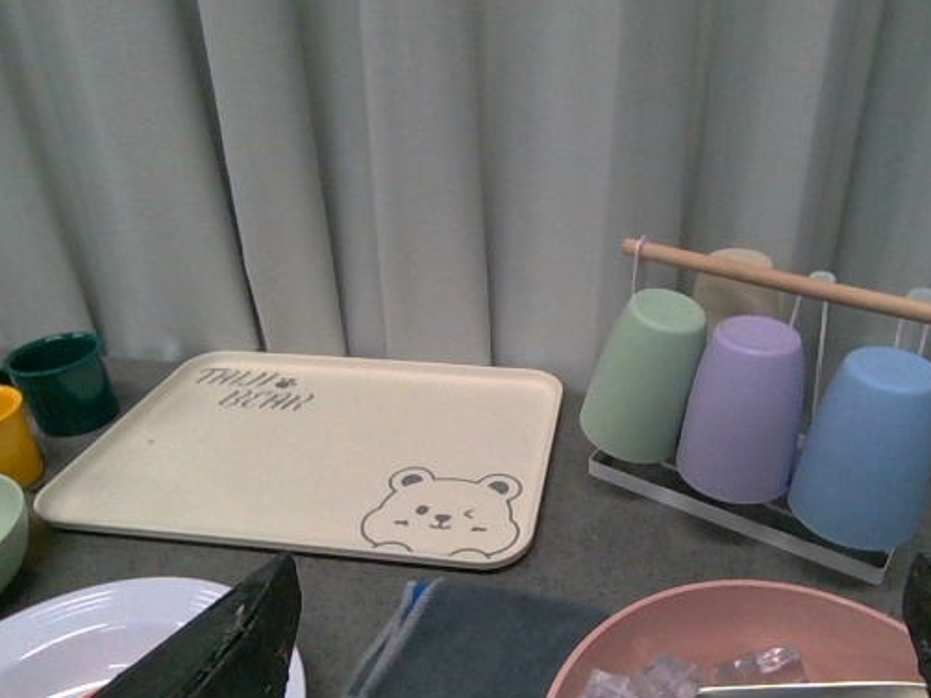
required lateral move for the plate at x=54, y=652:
left
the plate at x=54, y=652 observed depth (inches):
16
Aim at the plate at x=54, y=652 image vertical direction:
down
